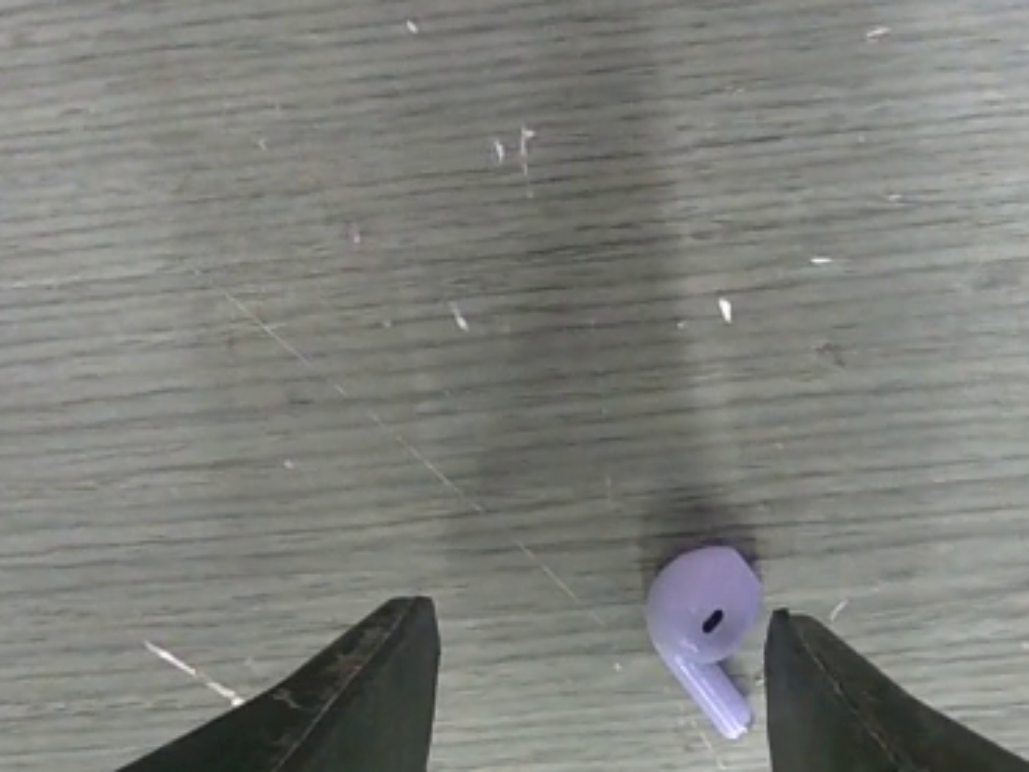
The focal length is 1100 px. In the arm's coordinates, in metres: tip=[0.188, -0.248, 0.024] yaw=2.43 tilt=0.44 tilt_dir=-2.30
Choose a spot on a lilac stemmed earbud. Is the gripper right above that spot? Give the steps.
Lilac stemmed earbud: at (706, 595)
Going straight down, the gripper lands at: (595, 580)
Offset right in the picture ≈ 0.016 m
Offset up in the picture ≈ 0.001 m
Picture right, in the arm's axes = (cos(yaw), sin(yaw)) = (cos(2.43), sin(2.43)) = (-0.757, 0.653)
Picture up, in the arm's axes = (-sin(yaw), cos(yaw)) = (-0.653, -0.757)
Move = offset right × picture right + offset up × picture up = 0.016 × (-0.757, 0.653) + 0.001 × (-0.653, -0.757) = (-0.013, 0.010) m
Goal = tip + move = (0.188, -0.248) + (-0.013, 0.010) = (0.175, -0.238) m
Distance to move = √((-0.013)² + 0.010²) = 0.016 m
Lined up (within 0.02 m)? 0.016 < 0.02, so yes
